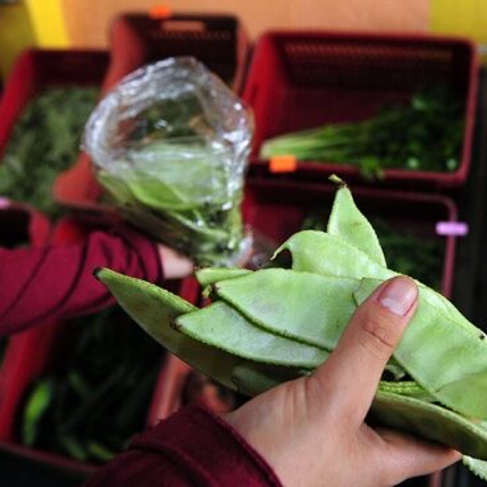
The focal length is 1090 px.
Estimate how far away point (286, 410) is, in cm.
79.6
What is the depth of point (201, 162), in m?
1.119
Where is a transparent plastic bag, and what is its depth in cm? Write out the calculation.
Pixel: (176, 158)
Endpoints: (142, 68), (219, 264)
Size in pixels = √((219 - 142)² + (264 - 68)²) = 211 px
True size ≈ 22.3 cm
Distance = focal length × true size / size in pixels = 1090 × 22.3 / 211 = 115.2 cm
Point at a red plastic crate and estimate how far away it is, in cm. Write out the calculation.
Pixel: (289, 216)
Endpoints: (151, 412), (445, 197)
Size in pixels = √((445 - 151)² + (412 - 197)²) = 364 px
True size ≈ 46.7 cm
Distance = focal length × true size / size in pixels = 1090 × 46.7 / 364 = 139.8 cm
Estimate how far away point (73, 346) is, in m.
1.422
